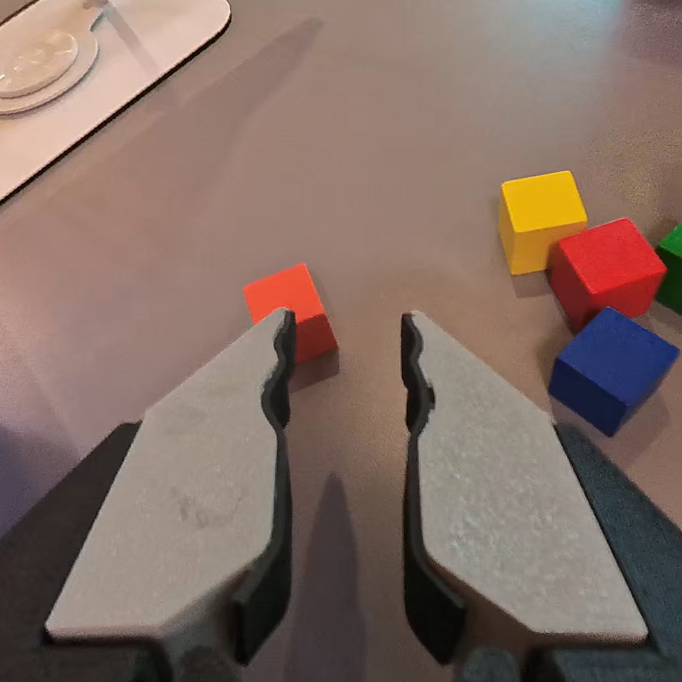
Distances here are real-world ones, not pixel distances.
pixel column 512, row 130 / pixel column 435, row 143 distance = 1.4 inches
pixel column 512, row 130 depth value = 10.1 inches
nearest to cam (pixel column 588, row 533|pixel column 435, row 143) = Pixel column 588, row 533
